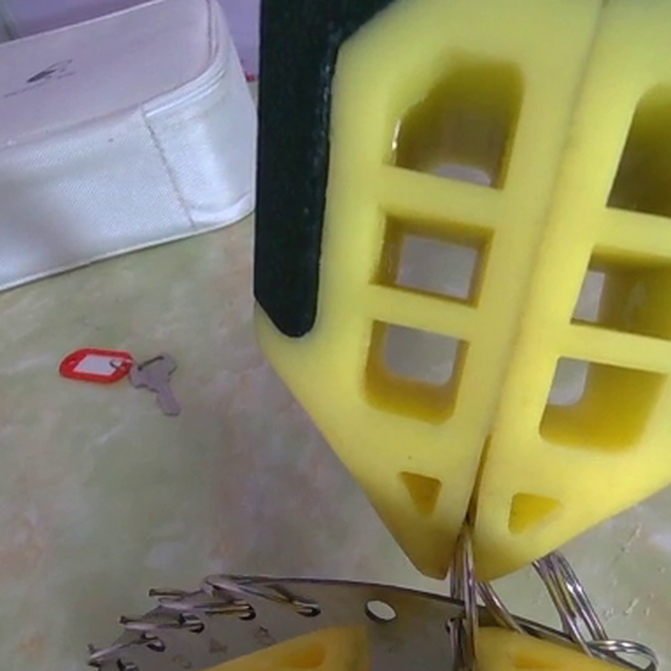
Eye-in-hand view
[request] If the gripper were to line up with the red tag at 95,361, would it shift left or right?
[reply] Left
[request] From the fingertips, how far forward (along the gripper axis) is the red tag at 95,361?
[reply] Roughly 0.276 m
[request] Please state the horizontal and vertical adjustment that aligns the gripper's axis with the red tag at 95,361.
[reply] Left: 0.183 m / down: 0.096 m
